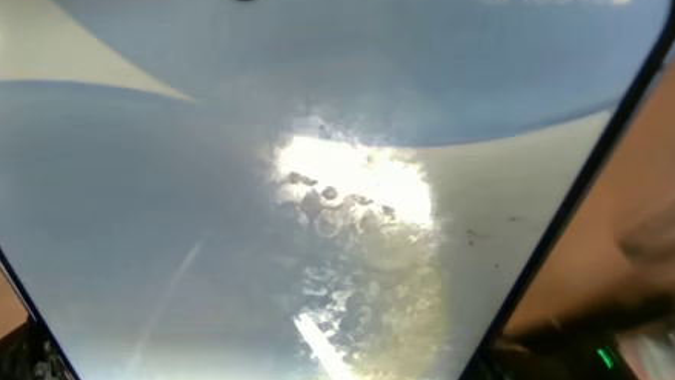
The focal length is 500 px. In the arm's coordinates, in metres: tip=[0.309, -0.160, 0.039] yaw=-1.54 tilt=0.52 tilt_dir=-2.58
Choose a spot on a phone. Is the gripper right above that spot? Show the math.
Phone: pixel (271, 116)
Going straight down, the gripper lands at: (264, 345)
Gap right in the image ≈ 0.003 m
Gap up in the image ≈ 0.053 m
Image right, in the arm's axes = (cos(yaw), sin(yaw)) = (cos(-1.54), sin(-1.54)) = (0.031, -1.000)
Image up, in the arm's axes = (-sin(yaw), cos(yaw)) = (1.000, 0.031)
Move = gap right × image right + gap up × image up = 0.003 × (0.031, -1.000) + 0.053 × (1.000, 0.031) = (0.053, -0.001) m
Goal = tip + move = (0.309, -0.160) + (0.053, -0.001) = (0.362, -0.161) m
Distance to move = √(0.053² + (-0.001)²) = 0.053 m
Lined up (within 0.02 m)? 0.053 ≥ 0.02, so no
